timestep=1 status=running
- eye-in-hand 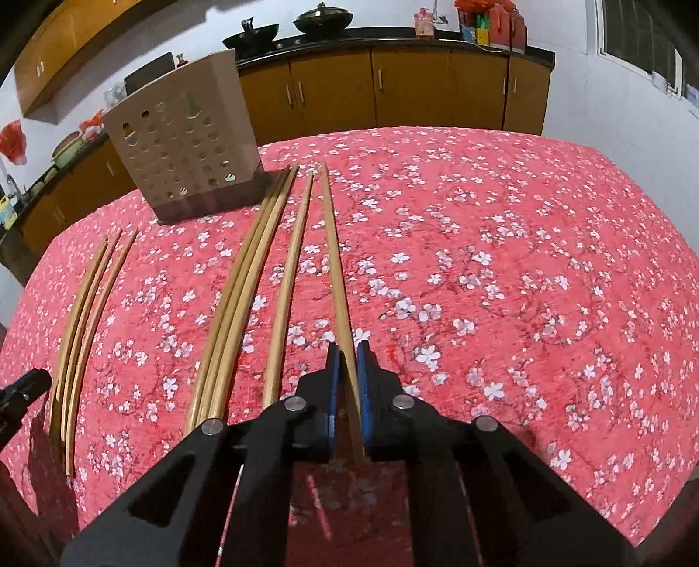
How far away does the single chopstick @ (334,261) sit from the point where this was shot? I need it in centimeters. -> ~16.8 cm
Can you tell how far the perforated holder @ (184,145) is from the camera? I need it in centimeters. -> ~17.2 cm
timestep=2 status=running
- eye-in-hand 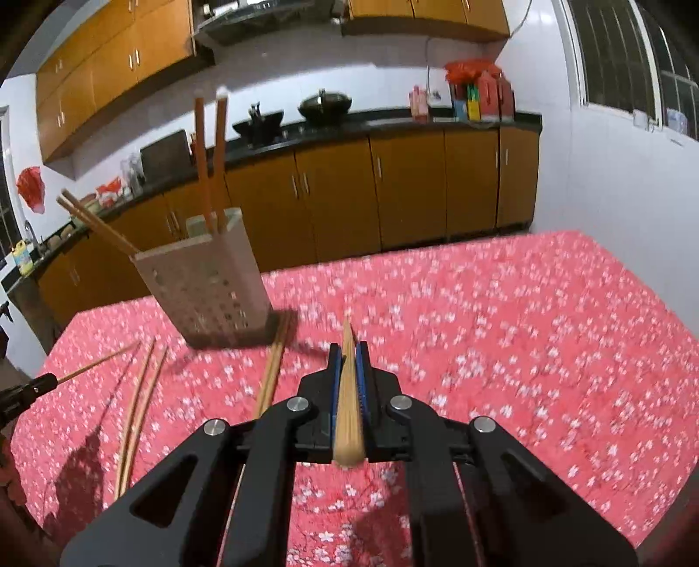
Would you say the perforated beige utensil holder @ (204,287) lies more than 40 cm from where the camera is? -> no
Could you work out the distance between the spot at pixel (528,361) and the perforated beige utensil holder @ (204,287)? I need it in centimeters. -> ~33.2 cm
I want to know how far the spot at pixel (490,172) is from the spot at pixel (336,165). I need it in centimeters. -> ~90.9 cm
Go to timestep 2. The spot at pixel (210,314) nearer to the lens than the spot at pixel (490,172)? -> yes
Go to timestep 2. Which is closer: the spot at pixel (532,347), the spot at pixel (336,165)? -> the spot at pixel (532,347)
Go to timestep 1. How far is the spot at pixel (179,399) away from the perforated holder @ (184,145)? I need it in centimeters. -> ~19.3 cm
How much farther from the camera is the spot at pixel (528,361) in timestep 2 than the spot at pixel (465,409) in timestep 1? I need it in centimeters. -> 11.2 cm
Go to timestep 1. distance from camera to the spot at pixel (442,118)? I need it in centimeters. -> ~119.5 cm
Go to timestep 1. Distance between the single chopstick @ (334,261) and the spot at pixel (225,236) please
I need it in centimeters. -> ~10.1 cm
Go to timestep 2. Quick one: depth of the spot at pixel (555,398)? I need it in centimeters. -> ~17.5 cm
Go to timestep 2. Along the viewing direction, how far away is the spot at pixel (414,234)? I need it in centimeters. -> ~152.8 cm
